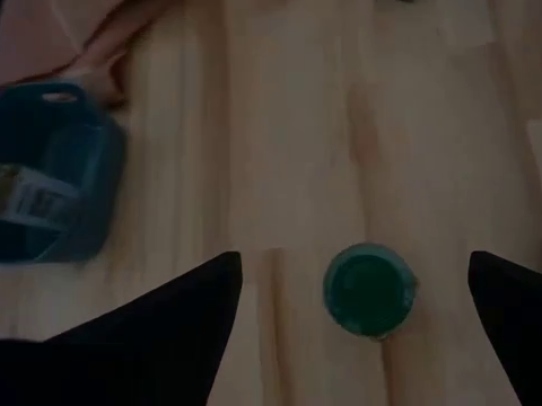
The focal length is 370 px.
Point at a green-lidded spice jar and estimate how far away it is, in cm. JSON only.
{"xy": [370, 290], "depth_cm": 18.2}
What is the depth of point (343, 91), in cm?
33.1
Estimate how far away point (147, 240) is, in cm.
32.6
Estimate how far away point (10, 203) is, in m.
0.267
